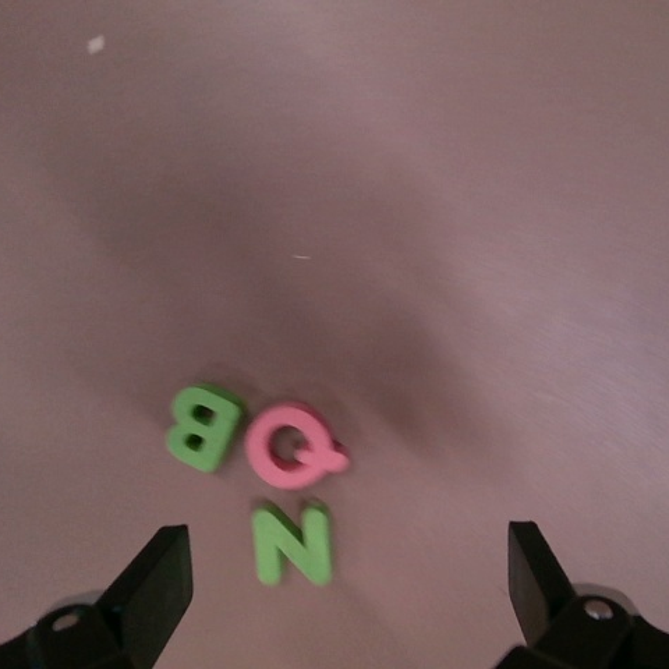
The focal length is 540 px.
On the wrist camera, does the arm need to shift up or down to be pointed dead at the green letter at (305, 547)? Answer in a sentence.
Move down in the image.

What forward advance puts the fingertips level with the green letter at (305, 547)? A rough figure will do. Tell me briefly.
The green letter at (305, 547): 5 centimeters.

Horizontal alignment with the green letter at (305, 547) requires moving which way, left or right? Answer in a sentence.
The answer is left.

